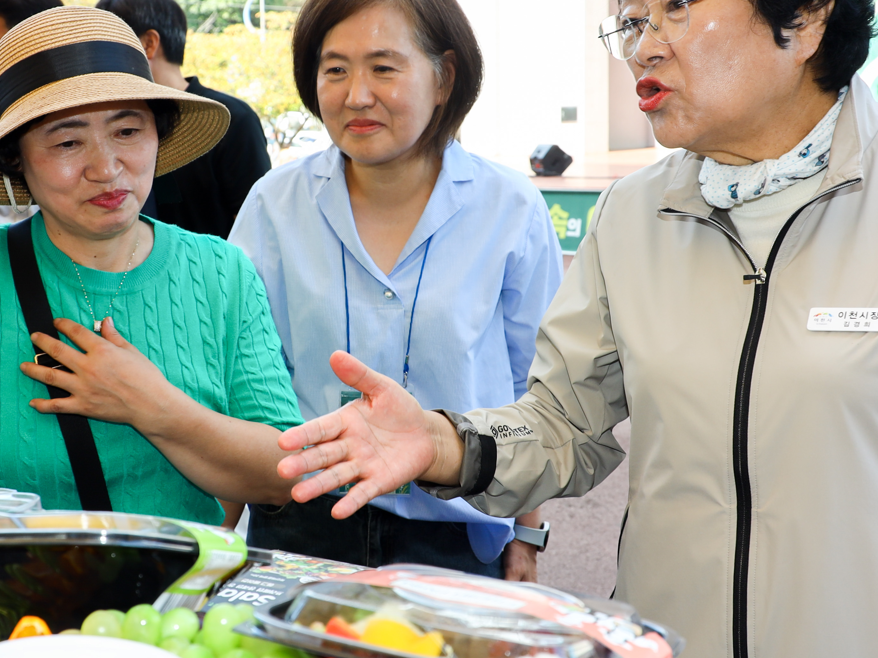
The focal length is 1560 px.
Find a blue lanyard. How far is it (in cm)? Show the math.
Position in the image: (408, 316)
Endpoints: (341, 239), (412, 375)
Size in the image = √((412 − 341)² + (375 − 239)²) = 153 px
Real size ≈ 19.5 cm
Depth = focal length × real size / size in the image = 1560 × 19.5 / 153 = 198.8 cm
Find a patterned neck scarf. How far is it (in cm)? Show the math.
Position in the image: (772, 168)
Endpoints: (705, 199), (842, 109)
Size in the image = √((842 − 705)² + (199 − 109)²) = 164 px
Real size ≈ 14.7 cm
Depth = focal length × real size / size in the image = 1560 × 14.7 / 164 = 139.8 cm
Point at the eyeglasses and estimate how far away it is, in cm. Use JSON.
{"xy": [651, 23], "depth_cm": 140.9}
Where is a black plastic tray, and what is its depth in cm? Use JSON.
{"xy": [48, 571], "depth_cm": 97.0}
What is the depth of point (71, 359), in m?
1.44
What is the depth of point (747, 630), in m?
1.33
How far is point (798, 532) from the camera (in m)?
1.30
